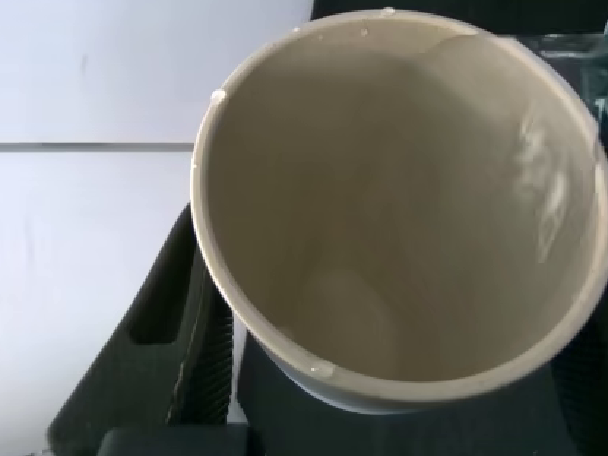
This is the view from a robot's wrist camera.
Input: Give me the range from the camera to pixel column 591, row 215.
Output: The z-distance from the camera to pixel column 591, row 215 is 7.8 cm.
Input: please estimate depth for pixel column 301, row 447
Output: Pixel column 301, row 447 lies at roughly 53.1 cm from the camera.
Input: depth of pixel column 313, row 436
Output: Seen from the camera, pixel column 313, row 436 lies at a depth of 50.3 cm.
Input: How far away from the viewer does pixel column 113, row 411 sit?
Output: Relative to the camera, pixel column 113, row 411 sits at a depth of 6.9 cm.
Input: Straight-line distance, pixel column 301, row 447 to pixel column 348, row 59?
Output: The actual distance between pixel column 301, row 447 and pixel column 348, row 59 is close to 51.5 cm.
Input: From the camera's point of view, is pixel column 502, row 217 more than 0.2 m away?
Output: no
